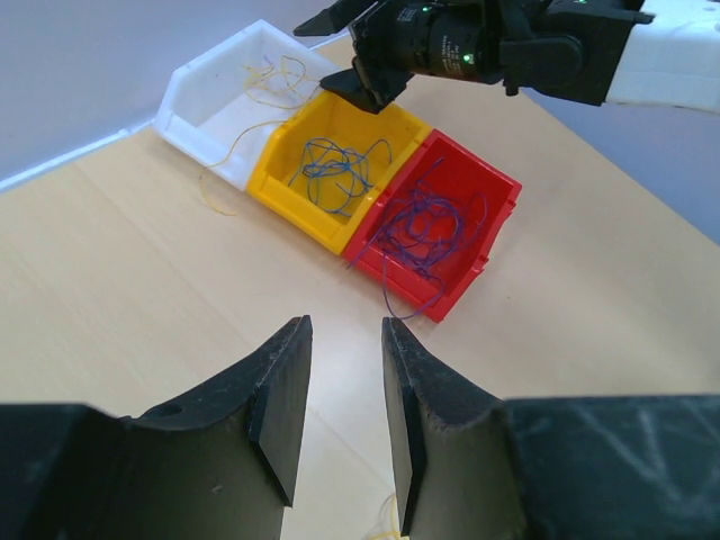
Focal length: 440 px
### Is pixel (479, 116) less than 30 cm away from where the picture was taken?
no

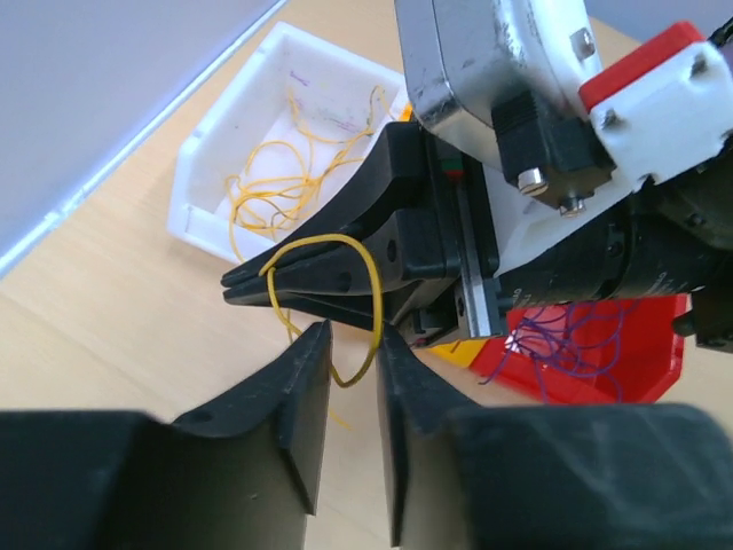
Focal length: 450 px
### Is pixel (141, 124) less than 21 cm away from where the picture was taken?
no

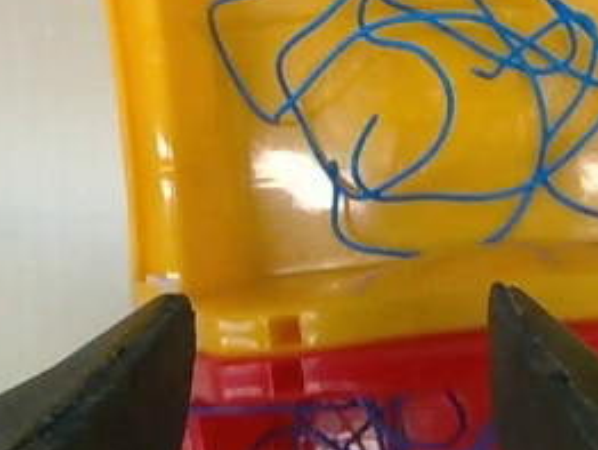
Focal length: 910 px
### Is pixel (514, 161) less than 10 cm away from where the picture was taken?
no

